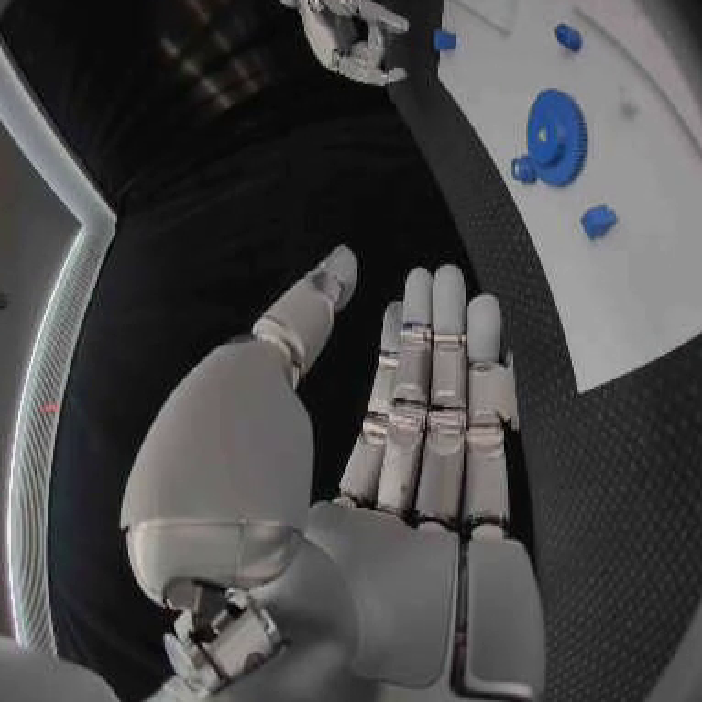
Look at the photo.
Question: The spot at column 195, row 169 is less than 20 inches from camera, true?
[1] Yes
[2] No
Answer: 2

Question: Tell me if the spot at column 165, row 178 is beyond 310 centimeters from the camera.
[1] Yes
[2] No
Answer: 2

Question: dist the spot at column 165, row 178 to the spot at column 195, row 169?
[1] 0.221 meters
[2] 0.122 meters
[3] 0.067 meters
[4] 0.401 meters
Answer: 1

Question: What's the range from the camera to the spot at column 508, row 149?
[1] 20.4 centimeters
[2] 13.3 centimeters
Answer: 1

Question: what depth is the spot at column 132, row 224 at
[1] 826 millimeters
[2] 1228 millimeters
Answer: 2

